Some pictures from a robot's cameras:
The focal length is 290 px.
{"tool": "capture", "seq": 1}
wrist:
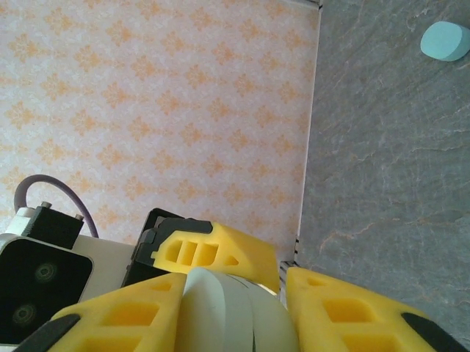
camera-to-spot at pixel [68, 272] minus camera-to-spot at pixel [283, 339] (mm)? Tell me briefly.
Around 89 mm, I think.
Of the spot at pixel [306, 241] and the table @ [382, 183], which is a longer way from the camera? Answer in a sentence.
The spot at pixel [306, 241] is more distant.
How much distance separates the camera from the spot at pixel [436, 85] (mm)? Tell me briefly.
About 384 mm.
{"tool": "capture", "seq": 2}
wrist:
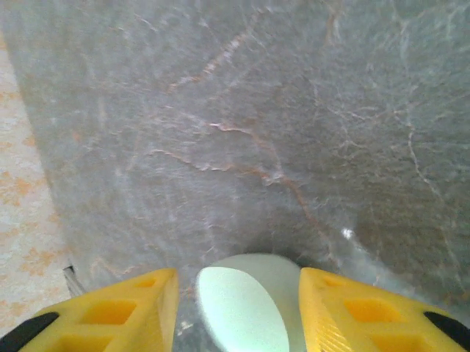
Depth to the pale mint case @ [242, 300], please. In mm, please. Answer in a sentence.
The pale mint case @ [242, 300] sits about 110 mm away.
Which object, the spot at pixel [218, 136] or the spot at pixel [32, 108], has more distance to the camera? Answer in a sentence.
It's the spot at pixel [32, 108].
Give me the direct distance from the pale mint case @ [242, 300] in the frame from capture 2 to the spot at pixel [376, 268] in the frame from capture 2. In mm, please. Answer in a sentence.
It comes to 50 mm.
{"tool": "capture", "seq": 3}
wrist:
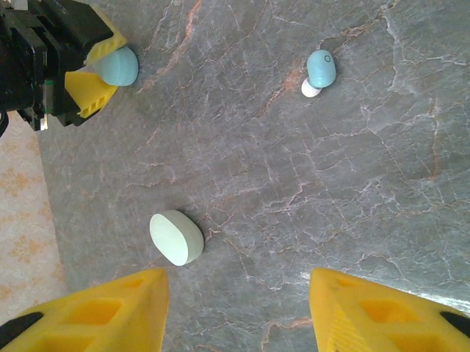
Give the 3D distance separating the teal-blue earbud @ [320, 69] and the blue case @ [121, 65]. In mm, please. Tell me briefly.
Looks like 208 mm.
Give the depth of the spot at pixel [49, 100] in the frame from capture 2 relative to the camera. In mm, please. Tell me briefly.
289 mm or so.
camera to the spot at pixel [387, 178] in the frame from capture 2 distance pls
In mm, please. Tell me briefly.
Around 85 mm.
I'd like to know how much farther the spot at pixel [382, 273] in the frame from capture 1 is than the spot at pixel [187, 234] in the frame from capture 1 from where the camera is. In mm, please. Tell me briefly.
315 mm.
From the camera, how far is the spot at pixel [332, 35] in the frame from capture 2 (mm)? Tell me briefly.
84 mm from the camera.
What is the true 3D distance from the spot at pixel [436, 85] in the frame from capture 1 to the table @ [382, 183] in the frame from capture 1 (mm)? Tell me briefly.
About 161 mm.
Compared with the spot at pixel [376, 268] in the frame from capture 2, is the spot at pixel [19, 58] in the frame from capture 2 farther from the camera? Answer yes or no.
Yes.
